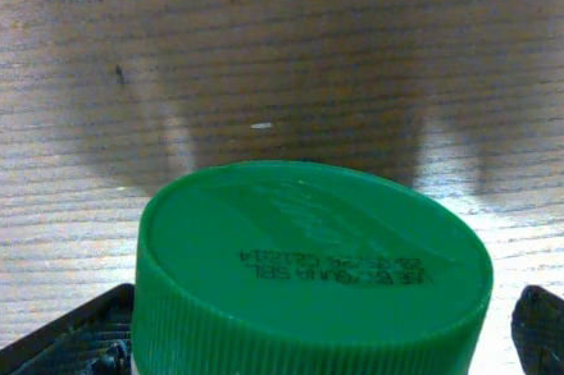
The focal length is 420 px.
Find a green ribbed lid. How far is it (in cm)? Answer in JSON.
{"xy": [314, 275], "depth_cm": 7.1}
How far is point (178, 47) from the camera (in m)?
0.101
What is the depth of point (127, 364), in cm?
9.0
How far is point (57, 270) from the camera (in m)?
0.123
